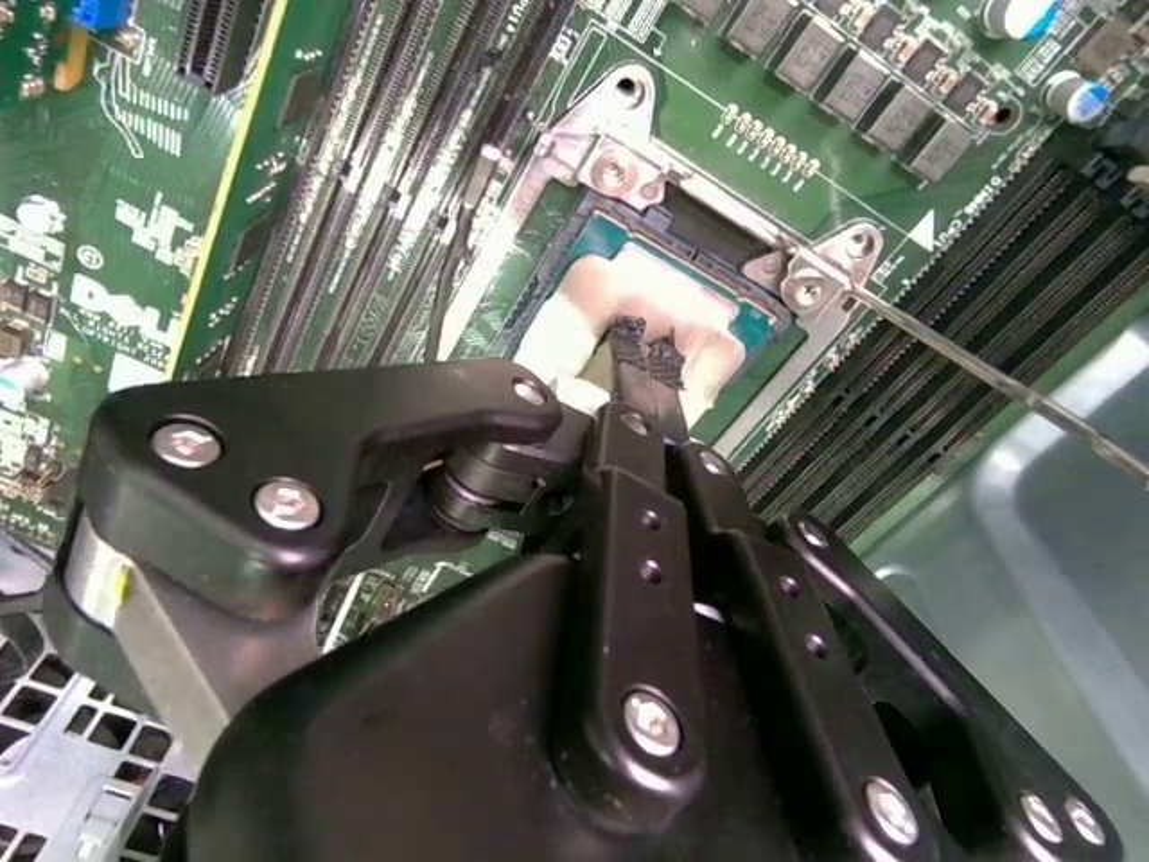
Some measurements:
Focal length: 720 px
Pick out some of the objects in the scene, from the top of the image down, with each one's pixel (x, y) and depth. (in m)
black RAM slot: [218, 42], 0.119 m
silver capacitor: [1079, 101], 0.121 m
green circuit board: [724, 110], 0.131 m
green circuit board: [110, 184], 0.144 m
green motherboard: [189, 187], 0.144 m
black RAM slot: [1052, 255], 0.142 m
green circuit board: [372, 598], 0.212 m
perforated metal panel: [85, 776], 0.224 m

